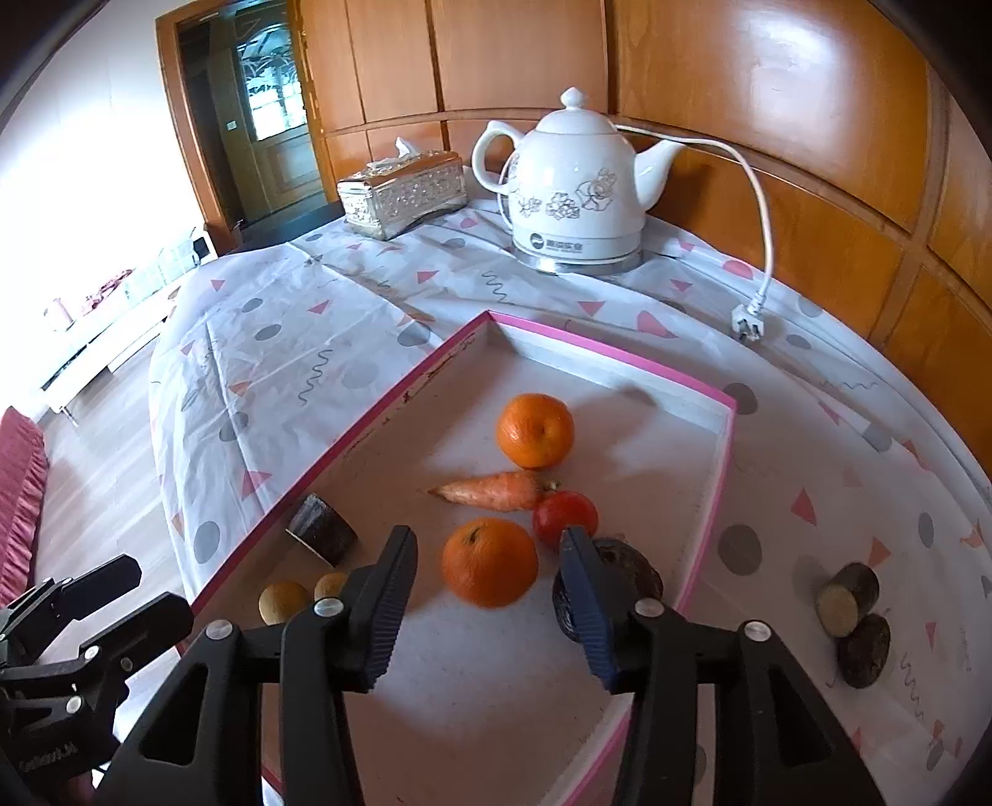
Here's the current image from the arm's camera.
the orange at (490,558), width
[millimetres] Leave out the unit. 39
Checking: how far is the pink-rimmed tray at (487,709) from my camera right now? [millimetres] Leave out the unit. 133
